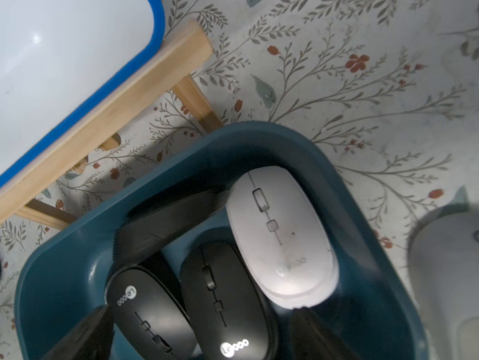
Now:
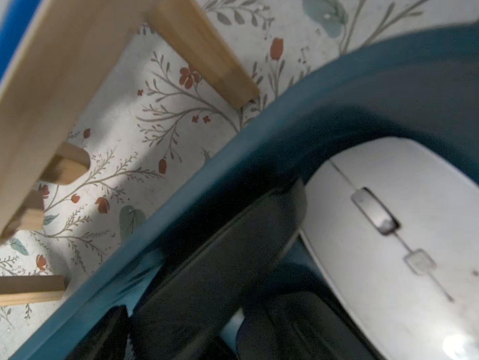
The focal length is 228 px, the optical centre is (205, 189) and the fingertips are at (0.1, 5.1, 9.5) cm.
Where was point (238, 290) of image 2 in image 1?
[180, 227]
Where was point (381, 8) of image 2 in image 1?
[293, 100]
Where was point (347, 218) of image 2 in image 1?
[248, 201]
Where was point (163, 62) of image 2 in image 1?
[173, 95]
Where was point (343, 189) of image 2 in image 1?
[250, 187]
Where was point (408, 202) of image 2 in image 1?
[275, 198]
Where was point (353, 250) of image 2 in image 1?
[247, 218]
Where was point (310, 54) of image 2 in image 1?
[254, 113]
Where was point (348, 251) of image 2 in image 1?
[245, 218]
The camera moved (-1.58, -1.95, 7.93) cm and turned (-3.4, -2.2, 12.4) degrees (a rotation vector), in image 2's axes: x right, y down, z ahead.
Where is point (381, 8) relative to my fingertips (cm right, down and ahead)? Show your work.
Match in image 1: (293, 100)
Lens distortion: small
Without the rotation = (293, 100) rotated by (3.4, 2.2, -12.4) degrees = (282, 64)
Parallax in x = 282 − 381 = -99 px
Pixels from centre = 282 − 205 = 77 px
Depth = (focal length × move right − pixels from centre × move ahead) / parallax = (228 × (-1.58) − 77 × 7.93) / (-99) = (-360.24 − 610.61) / (-99) = -970.85 / (-99) = 9.8 cm
Right of the camera ≈ 7.7 cm
Down from the camera ≈ -7.2 cm
Offset = (right, down, depth) − fingertips = (7.7, -7.2, 9.8) − (0.1, 5.1, 9.5) = (7.6, -12.3, 0.3) cm
Would closing now pinch that exact spot? no
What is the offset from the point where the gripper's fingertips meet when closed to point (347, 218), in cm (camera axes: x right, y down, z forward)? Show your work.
Match in image 1: (248, 201)
Lens distortion: small
Without the rotation = (248, 201) rotated by (3.4, 2.2, -12.4) degrees = (257, 177)
Parallax in x = 257 − 347 = -90 px
Pixels from centre = 257 − 205 = 52 px
Depth = (focal length × move right − pixels from centre × move ahead) / parallax = (228 × (-1.58) − 52 × 7.93) / (-90) = (-360.24 − 412.36) / (-90) = -772.6 / (-90) = 8.6 cm
Right of the camera = (x − centre x) × depth / focal length = (347 − 205) × 8.6 / 228 = 5.4 cm
Down from the camera = (y − centre y) × depth / focal length = (218 − 189) × 8.6 / 228 = 1.1 cm
Offset = (right, down, depth) − fingertips = (5.4, 1.1, 8.6) − (0.1, 5.1, 9.5) = (5.3, -4.0, -0.9) cm
Would closing now pinch that exact spot? no
